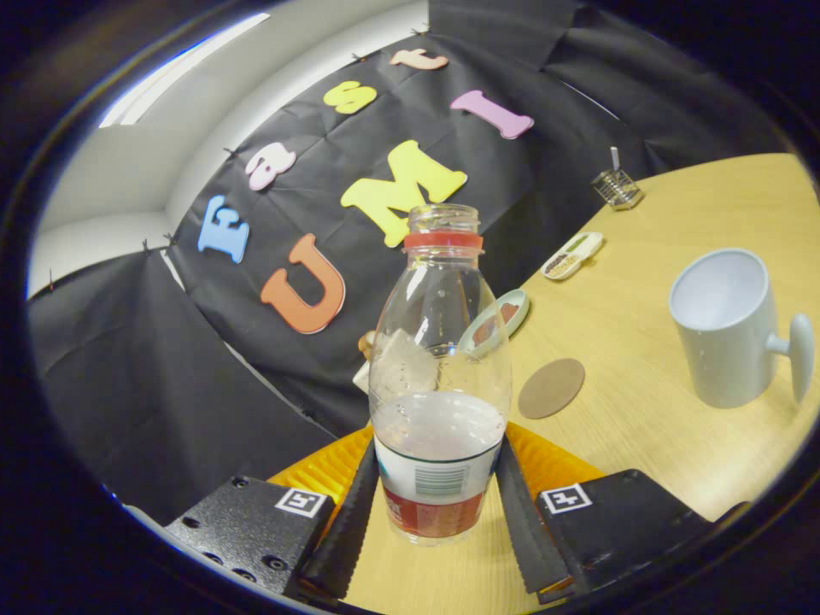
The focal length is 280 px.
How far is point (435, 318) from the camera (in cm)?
9.9
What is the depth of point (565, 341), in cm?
41.8
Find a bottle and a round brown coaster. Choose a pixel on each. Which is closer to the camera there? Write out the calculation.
Bottle: at (439, 366), depth ≈ 9.7 cm
Round brown coaster: at (553, 385), depth ≈ 35.5 cm
Comparison: 9.7 < 35.5
Closer: bottle
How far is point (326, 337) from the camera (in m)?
0.888
